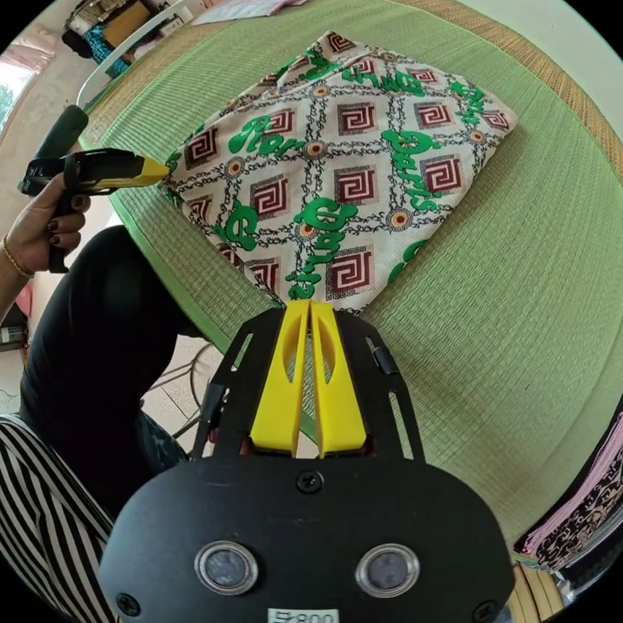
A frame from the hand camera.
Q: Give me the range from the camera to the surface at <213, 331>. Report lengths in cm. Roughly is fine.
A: 21 centimeters
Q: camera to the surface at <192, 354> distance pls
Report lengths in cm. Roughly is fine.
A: 109 centimeters
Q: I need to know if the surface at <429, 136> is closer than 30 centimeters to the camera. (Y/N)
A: Y
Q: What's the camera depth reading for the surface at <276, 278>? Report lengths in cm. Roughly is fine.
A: 20 centimeters
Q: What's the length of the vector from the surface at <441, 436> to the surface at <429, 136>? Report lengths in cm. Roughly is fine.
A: 32 centimeters
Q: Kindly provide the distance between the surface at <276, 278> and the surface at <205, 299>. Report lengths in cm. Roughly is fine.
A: 8 centimeters
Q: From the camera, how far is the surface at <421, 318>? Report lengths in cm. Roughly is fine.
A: 19 centimeters
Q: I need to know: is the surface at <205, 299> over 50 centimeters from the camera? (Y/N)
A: N
